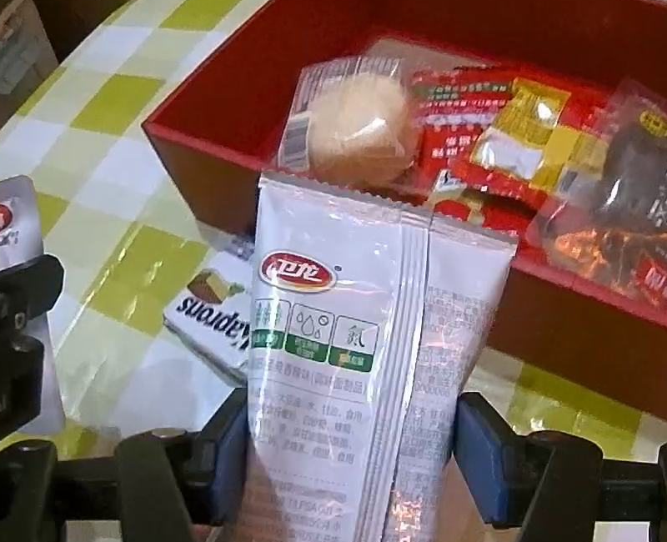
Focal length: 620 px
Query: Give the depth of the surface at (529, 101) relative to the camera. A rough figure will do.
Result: 29 cm
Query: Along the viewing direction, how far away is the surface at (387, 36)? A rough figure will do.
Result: 38 cm
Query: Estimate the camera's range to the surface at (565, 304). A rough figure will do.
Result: 20 cm
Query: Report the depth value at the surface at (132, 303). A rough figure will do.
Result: 31 cm
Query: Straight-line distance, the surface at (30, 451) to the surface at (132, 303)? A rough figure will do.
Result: 23 cm
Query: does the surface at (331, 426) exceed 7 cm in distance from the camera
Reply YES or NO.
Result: YES
